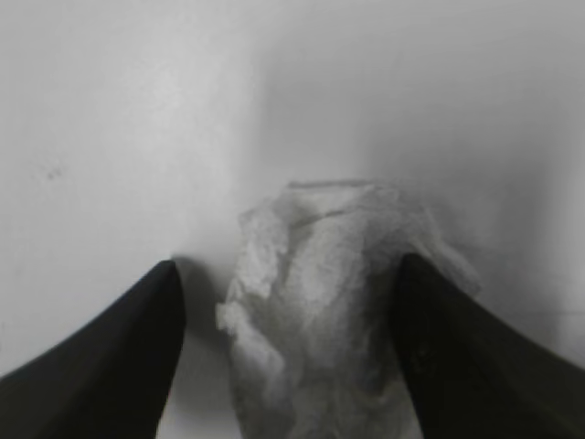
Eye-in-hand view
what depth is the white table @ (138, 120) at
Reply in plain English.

The white table @ (138, 120) sits about 10.1 centimeters away.

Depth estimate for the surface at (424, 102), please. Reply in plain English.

I'd estimate 9.8 centimeters.

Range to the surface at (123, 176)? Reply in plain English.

10.4 centimeters or so.

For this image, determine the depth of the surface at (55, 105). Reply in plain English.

Looks like 10.1 centimeters.

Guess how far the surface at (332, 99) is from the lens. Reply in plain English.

9.9 centimeters.

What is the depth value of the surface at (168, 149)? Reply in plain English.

Approximately 10.2 centimeters.

